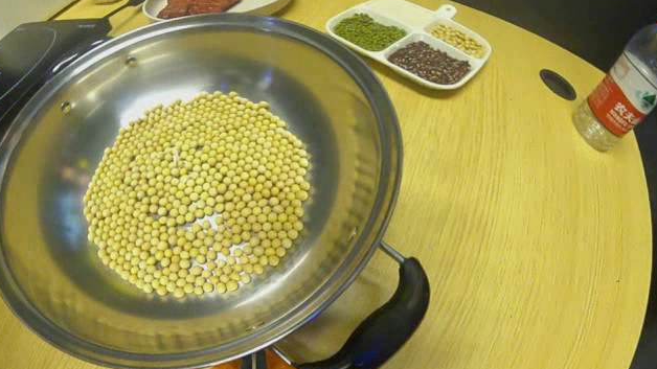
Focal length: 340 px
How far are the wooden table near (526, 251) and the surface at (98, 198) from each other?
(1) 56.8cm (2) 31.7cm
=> (2)
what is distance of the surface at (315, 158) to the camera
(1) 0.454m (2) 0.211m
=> (2)
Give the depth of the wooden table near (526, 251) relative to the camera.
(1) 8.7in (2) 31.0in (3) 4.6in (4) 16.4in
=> (1)
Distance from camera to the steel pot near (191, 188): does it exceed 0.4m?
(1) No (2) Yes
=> (1)
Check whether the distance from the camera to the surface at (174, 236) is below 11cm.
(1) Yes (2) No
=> (2)
